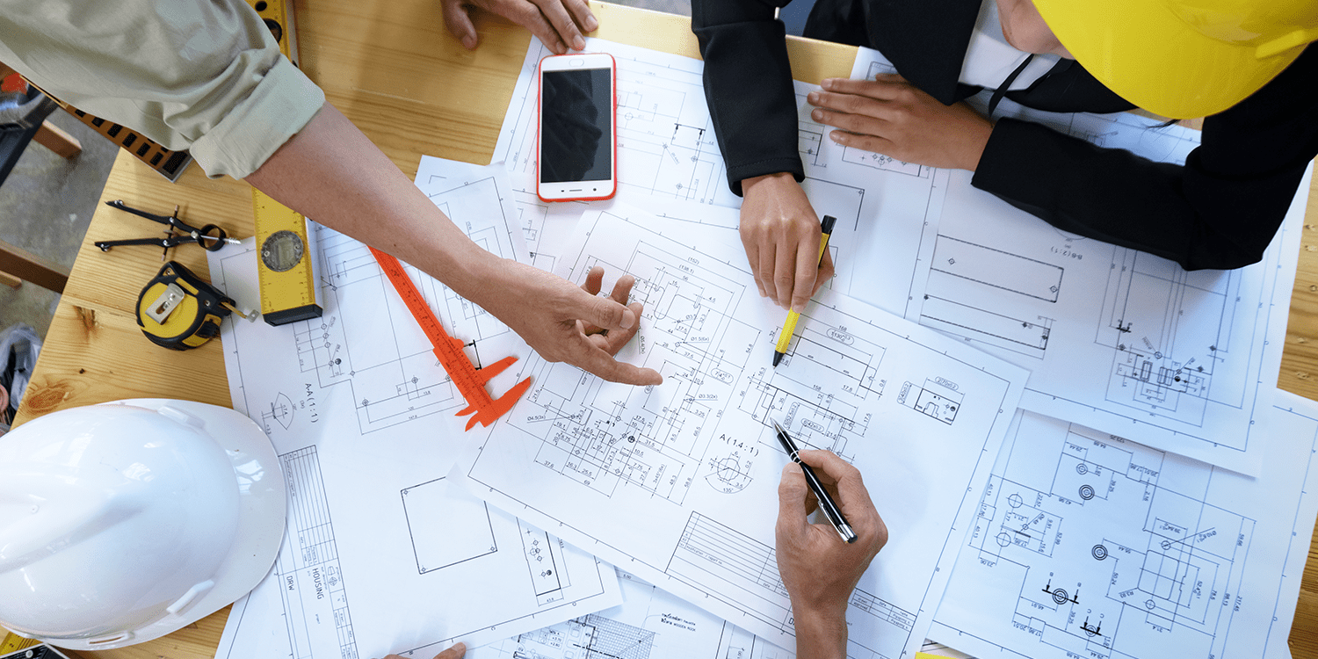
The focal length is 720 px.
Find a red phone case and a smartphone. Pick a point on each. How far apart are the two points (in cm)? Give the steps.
Red phone case: pixel (611, 121), depth ≈ 68.7 cm
Smartphone: pixel (577, 128), depth ≈ 68.8 cm
Gap across the image ≈ 3.2 cm
Depth gap = 68.8 − 68.7 = 0.1 cm
Distance = √(gap across the image² + depth gap²) = √(3.2² + 0.1²) = 3.2 cm
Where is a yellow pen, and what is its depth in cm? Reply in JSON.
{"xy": [793, 314], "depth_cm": 62.3}
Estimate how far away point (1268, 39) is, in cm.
42.9
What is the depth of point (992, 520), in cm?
60.8
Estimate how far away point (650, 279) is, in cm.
66.1
